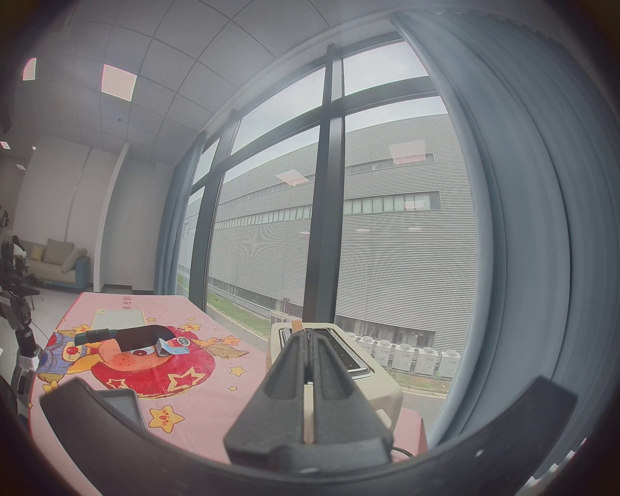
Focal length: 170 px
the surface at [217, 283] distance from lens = 141 centimeters
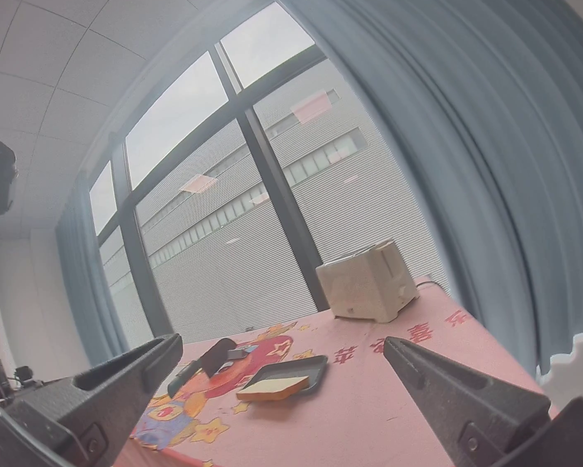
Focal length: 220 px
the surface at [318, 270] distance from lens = 59 centimeters
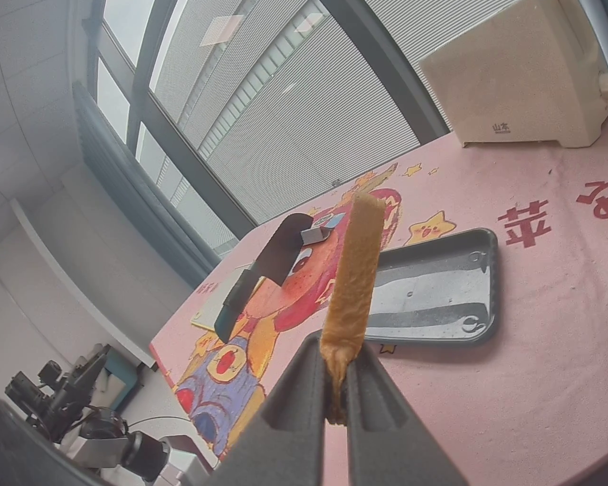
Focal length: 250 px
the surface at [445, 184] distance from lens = 29 centimeters
